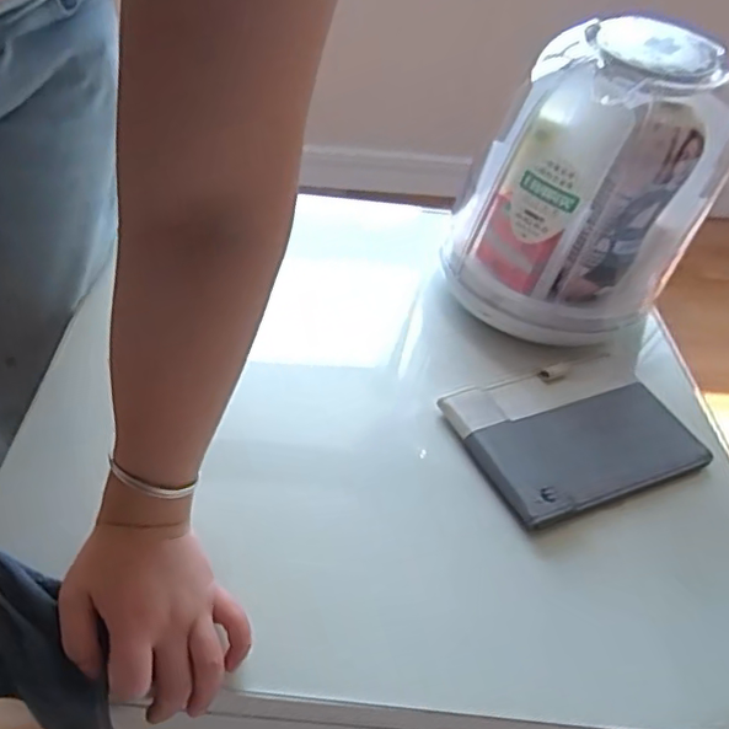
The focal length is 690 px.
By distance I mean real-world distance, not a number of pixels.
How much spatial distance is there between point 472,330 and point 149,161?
406 millimetres

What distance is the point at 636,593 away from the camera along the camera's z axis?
586 mm

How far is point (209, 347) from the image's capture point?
349 mm

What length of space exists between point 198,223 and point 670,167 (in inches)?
14.97

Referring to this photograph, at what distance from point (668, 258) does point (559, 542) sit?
262 millimetres

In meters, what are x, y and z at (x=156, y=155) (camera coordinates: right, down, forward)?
(-0.093, -0.089, 0.300)

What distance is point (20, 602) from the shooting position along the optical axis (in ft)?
1.257

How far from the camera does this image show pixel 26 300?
1.861 ft

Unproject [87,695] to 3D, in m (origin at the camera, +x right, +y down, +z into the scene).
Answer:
(-0.165, 0.198, 0.368)

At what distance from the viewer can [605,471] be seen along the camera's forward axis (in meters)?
0.578

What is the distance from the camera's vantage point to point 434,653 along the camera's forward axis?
0.734 m

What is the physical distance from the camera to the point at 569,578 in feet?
2.127

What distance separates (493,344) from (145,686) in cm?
41.7

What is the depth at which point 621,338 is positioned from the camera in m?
0.656

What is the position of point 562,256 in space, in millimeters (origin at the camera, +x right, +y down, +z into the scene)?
(146, -79, 600)

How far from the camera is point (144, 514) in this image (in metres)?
0.408
